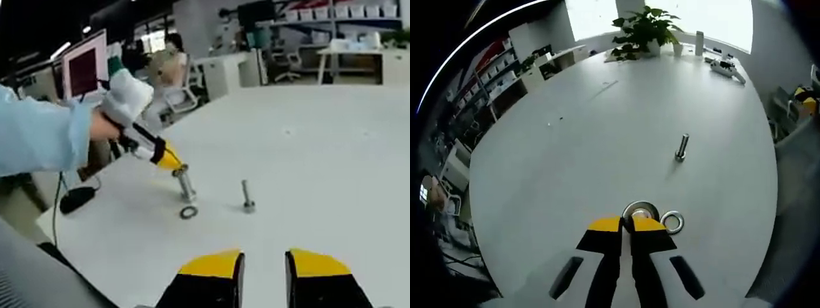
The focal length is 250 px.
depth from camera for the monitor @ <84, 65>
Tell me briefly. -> Roughly 33 in.
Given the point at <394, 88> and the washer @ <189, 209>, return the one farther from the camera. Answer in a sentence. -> The point at <394, 88> is the more distant one.
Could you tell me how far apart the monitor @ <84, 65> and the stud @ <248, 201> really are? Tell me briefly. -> About 32 in.
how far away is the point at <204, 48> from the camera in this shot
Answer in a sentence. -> The depth is 243 in.
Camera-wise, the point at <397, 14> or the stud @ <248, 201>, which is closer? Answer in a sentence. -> The stud @ <248, 201> is in front.
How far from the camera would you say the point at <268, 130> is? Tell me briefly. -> Estimated at 28 in.
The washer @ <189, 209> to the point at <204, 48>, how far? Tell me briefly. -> ~251 in
